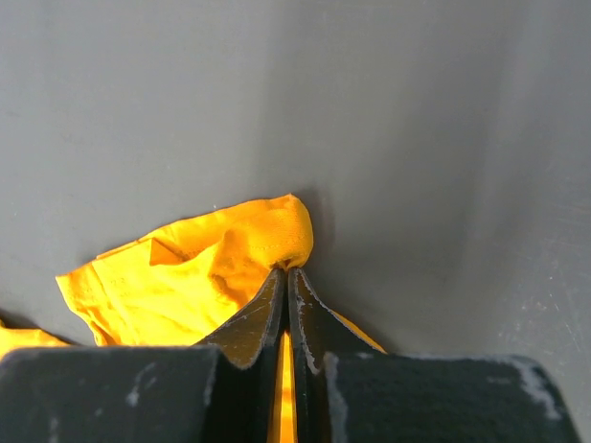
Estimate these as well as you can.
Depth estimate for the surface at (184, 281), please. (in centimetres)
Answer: 15.8 cm
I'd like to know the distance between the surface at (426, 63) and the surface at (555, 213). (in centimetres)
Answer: 5.8 cm
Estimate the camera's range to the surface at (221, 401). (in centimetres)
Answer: 3.4 cm
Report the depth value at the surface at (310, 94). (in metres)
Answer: 0.129 m
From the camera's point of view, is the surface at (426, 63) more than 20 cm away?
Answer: No
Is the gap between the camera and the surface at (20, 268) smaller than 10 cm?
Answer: No
